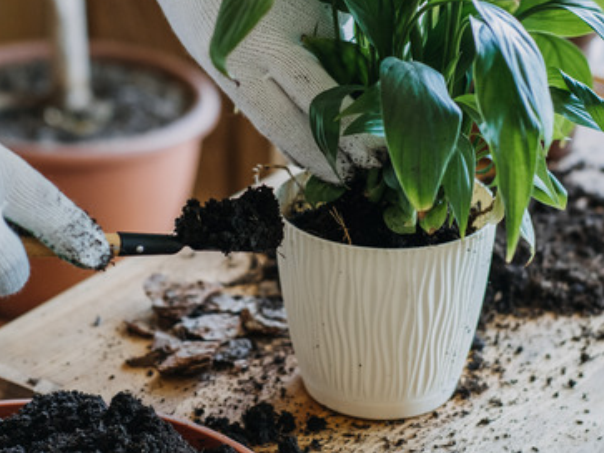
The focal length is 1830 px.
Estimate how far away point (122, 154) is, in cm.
154.4
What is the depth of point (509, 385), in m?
0.93
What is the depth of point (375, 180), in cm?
87.2
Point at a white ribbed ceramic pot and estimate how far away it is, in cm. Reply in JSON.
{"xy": [383, 315], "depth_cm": 87.2}
